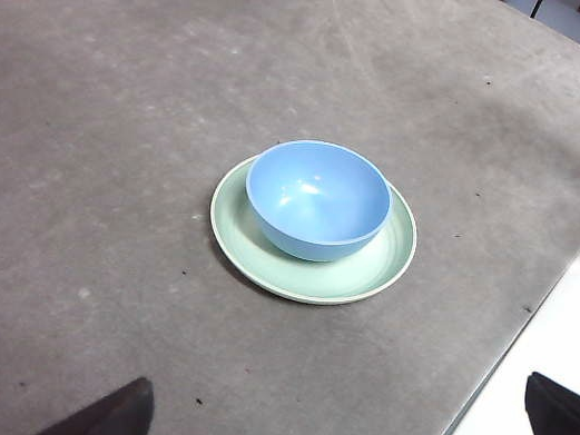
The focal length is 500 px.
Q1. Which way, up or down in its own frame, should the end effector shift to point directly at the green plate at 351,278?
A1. The gripper should go down.

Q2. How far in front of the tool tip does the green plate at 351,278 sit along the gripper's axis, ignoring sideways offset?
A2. Something like 33.4 centimetres.

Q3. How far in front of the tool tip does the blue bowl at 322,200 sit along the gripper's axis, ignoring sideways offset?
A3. Something like 41.3 centimetres.

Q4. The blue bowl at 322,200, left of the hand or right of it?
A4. It's left for the blue bowl at 322,200.

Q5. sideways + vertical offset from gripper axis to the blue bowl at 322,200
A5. Move the gripper 2.1 centimetres to the left and 4.8 centimetres down.

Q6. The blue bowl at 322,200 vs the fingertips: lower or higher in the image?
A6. The blue bowl at 322,200 is higher in the image.

